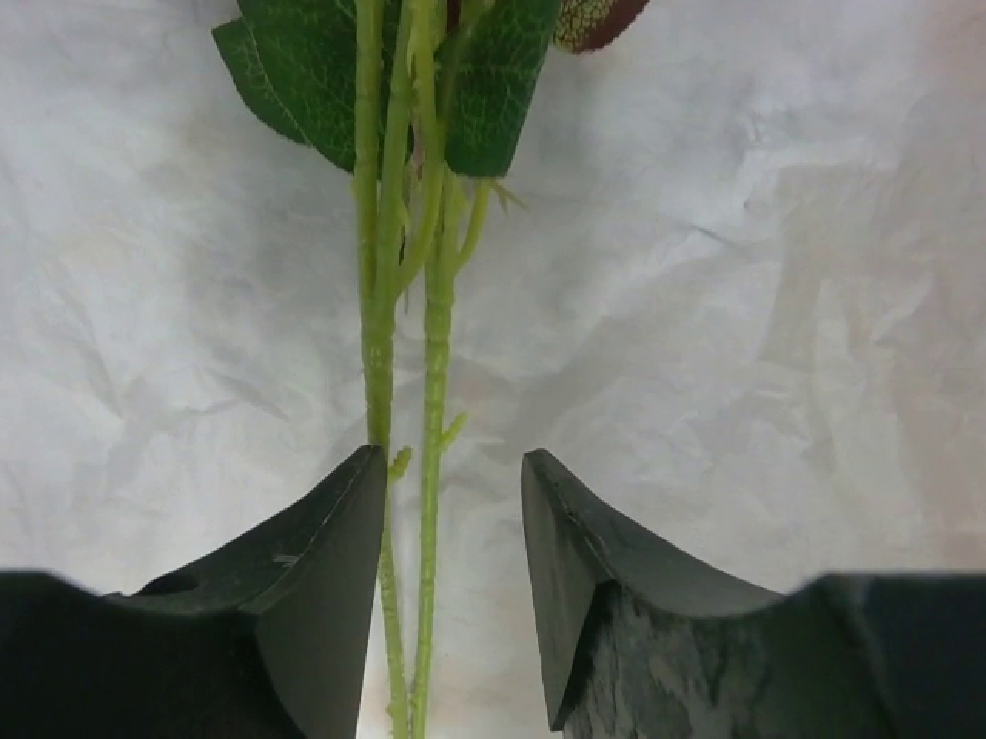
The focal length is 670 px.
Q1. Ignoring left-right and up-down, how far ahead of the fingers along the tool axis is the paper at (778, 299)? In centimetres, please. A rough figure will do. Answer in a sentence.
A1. The forward distance from the fingertips along the gripper's axis to the paper at (778, 299) is 6 cm.

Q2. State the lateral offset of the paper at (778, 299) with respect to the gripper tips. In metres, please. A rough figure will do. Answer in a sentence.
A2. With respect to the gripper tips, the lateral displacement of the paper at (778, 299) is 0.09 m right.

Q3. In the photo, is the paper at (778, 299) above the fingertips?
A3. Yes.

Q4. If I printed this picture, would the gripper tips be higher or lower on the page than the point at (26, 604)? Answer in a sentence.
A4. The gripper tips are higher in the picture.

